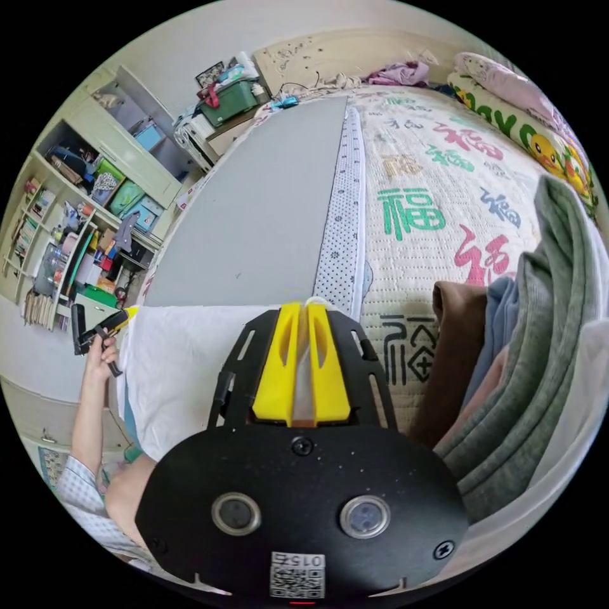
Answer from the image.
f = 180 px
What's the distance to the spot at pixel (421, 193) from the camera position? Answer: 19.6 centimeters
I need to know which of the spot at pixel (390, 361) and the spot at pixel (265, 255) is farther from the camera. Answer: the spot at pixel (265, 255)
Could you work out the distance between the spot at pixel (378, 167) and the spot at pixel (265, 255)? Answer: 24.7 centimeters
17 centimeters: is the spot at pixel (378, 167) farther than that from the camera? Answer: yes
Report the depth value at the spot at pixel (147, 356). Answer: 24.5 centimeters
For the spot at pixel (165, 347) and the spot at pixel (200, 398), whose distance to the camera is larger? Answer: the spot at pixel (165, 347)
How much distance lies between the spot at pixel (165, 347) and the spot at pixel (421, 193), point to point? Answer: 45.1 centimeters
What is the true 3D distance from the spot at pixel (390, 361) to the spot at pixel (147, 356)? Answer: 38.0 centimeters
